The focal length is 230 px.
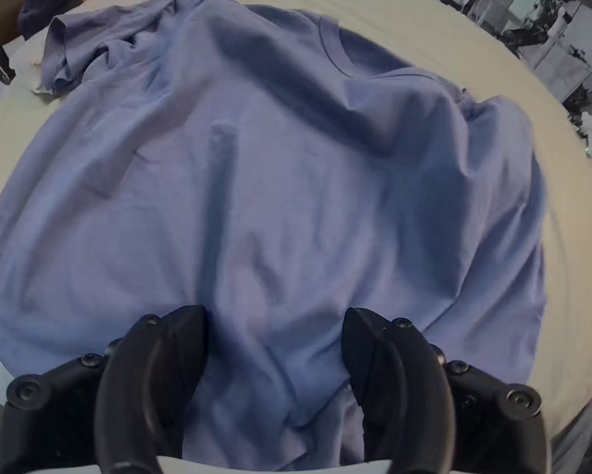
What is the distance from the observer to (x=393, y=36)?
0.760 ft

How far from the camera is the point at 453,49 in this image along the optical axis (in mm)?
271

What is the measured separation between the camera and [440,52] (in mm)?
250

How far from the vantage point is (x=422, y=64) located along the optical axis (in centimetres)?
22.1

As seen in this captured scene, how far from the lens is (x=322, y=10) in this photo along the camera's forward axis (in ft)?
0.732
